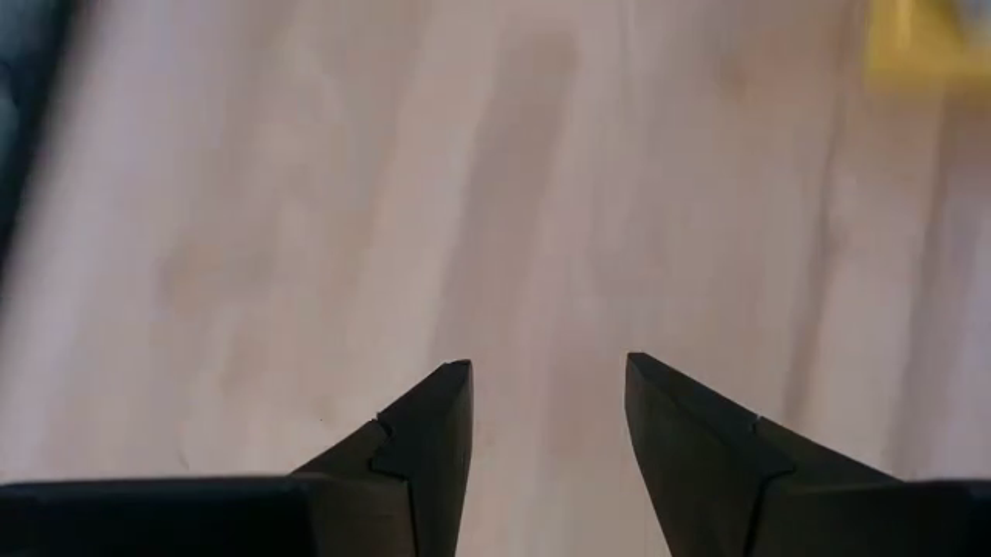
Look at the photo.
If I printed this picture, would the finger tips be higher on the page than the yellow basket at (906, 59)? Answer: No.
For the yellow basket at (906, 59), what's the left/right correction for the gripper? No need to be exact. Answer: Close to 16 centimeters right.
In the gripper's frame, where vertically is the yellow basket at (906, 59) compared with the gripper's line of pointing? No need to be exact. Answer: Target offset 7 centimeters up.
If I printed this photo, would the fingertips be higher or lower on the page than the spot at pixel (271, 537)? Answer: The fingertips are higher in the photo.
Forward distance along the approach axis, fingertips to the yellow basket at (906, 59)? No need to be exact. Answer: The yellow basket at (906, 59) is 14 centimeters ahead.
